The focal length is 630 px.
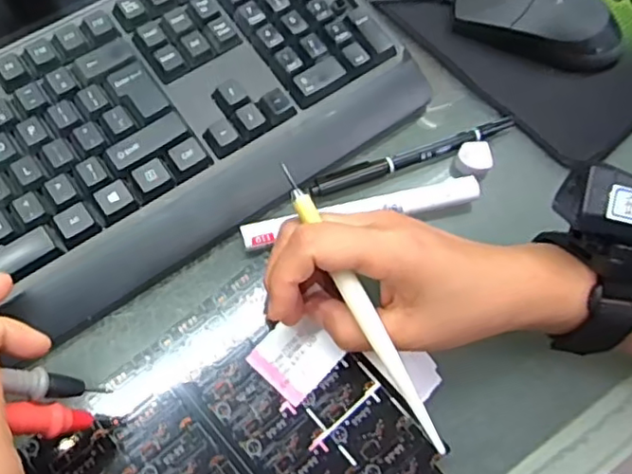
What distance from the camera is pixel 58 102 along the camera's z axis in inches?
13.82

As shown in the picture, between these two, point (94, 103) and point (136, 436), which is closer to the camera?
point (136, 436)

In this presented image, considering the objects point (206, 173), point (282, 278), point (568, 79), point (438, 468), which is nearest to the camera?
point (282, 278)

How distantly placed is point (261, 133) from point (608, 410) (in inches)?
9.83

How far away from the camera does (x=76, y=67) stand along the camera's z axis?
0.36m

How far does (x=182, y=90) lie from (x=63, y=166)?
0.270 ft

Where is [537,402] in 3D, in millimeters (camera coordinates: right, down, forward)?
(120, 90, 354)

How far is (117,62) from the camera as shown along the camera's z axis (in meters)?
0.37

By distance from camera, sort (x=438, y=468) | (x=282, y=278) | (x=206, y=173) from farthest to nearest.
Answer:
(x=206, y=173) > (x=438, y=468) > (x=282, y=278)

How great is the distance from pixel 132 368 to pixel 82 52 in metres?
0.19

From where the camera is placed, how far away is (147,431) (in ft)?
1.03

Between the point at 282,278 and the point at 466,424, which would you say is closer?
the point at 282,278

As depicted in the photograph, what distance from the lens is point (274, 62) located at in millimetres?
387

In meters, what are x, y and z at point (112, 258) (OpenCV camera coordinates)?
(-0.112, 0.012, 0.342)

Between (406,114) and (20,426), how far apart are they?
29.3cm

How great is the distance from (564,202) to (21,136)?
287 millimetres

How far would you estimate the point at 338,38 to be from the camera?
0.40m

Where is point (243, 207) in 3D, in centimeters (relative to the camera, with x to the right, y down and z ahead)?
(-4.3, -1.8, 37.1)

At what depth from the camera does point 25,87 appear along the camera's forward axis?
0.35 m

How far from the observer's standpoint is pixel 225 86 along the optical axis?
1.234 feet

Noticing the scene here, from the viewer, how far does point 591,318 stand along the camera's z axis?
1.055ft

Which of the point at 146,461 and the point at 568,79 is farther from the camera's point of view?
the point at 568,79

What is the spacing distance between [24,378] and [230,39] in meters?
0.23
